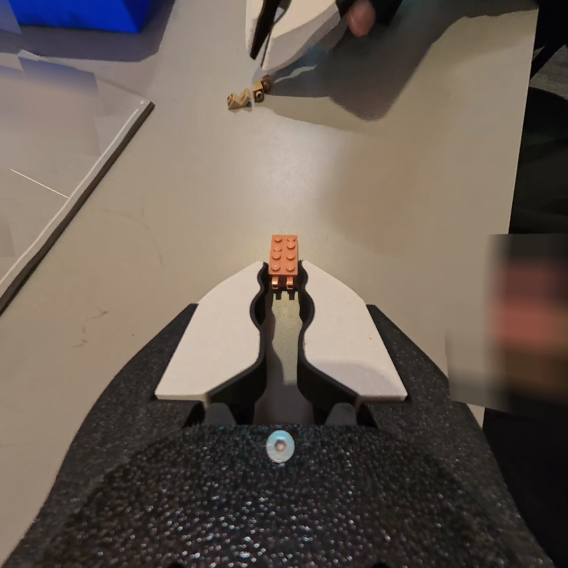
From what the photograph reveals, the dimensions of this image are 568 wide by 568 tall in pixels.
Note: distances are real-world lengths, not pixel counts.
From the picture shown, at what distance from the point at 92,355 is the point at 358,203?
191 mm

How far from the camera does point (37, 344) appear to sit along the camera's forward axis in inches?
5.68

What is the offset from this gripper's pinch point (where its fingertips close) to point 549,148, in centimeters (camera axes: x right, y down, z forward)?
(19.8, -9.0, 3.4)

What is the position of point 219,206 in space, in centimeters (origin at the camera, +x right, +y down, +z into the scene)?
(-4.4, -5.2, 16.2)

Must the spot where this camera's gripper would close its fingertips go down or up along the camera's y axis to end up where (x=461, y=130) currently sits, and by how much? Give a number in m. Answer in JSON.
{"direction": "up", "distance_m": 0.098}

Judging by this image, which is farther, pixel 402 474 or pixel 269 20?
pixel 269 20

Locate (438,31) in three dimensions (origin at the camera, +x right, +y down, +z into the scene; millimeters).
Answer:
(123, -200, 189)

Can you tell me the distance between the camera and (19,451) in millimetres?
131

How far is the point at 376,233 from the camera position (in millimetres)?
154

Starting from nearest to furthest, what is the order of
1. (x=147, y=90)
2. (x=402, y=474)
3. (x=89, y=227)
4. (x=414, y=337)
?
(x=402, y=474) < (x=414, y=337) < (x=89, y=227) < (x=147, y=90)

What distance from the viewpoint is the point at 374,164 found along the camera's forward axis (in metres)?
0.165

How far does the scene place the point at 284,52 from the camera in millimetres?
157

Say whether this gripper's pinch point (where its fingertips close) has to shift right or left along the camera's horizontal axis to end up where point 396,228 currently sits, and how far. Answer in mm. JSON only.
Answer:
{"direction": "right", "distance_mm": 73}

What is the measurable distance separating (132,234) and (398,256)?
175 millimetres

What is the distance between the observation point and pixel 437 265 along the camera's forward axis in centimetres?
14.8

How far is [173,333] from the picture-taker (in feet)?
0.263

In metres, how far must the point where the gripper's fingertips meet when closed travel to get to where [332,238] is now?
0.039

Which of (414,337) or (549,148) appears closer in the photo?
(414,337)

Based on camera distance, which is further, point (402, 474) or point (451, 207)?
point (451, 207)

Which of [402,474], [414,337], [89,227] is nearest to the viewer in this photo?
[402,474]

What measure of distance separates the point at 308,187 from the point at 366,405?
14.1 cm

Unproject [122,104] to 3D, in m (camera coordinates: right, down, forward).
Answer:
(-0.122, -0.135, 0.180)

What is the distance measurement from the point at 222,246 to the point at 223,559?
140 mm

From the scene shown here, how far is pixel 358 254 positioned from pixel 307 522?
13.3 cm

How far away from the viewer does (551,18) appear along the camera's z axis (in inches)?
7.65

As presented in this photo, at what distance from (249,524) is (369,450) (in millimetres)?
25

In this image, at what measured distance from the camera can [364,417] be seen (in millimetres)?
62
